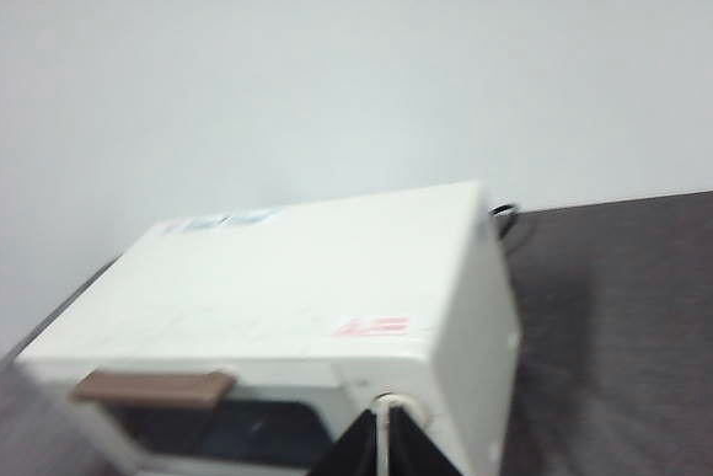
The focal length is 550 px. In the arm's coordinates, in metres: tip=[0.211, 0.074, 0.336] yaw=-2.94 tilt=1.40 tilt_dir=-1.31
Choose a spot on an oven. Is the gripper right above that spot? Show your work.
Oven: pixel (310, 320)
Where the gripper would land: below the picture
Gap right in the picture ≈ -0.082 m
Gap up in the picture ≈ 0.213 m
Picture right, in the arm's axes = (cos(yaw), sin(yaw)) = (cos(-2.94), sin(-2.94)) = (-0.980, -0.200)
Picture up, in the arm's axes = (-sin(yaw), cos(yaw)) = (0.200, -0.980)
Move = gap right × picture right + gap up × picture up = -0.082 × (-0.980, -0.200) + 0.213 × (0.200, -0.980) = (0.123, -0.192) m
New position = tip + move = (0.211, 0.074) + (0.123, -0.192) = (0.334, -0.118) m
Distance to move = √(0.123² + (-0.192)²) = 0.228 m
Lined up (within 0.02 m)? 0.228 ≥ 0.02, so no
